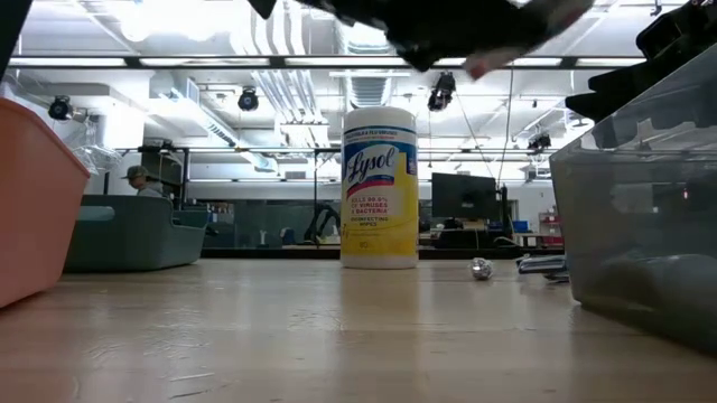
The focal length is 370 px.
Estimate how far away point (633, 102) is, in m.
0.396
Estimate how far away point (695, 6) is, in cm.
34.5
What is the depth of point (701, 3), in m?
0.337
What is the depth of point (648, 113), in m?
0.385
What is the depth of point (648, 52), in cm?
39.4
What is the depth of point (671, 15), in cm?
35.7
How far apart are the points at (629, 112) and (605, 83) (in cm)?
8.5
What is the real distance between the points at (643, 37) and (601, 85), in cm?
11.6
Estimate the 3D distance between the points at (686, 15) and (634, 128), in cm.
11.6
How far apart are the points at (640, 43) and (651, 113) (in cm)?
8.4
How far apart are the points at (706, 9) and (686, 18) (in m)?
0.016
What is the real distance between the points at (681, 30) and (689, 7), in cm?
2.2
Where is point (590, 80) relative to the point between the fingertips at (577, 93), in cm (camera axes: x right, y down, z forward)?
-0.1, -0.6, -2.3
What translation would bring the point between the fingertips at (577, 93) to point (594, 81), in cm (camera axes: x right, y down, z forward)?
0.2, -0.5, -2.4
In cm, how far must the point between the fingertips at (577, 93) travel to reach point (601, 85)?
2.7
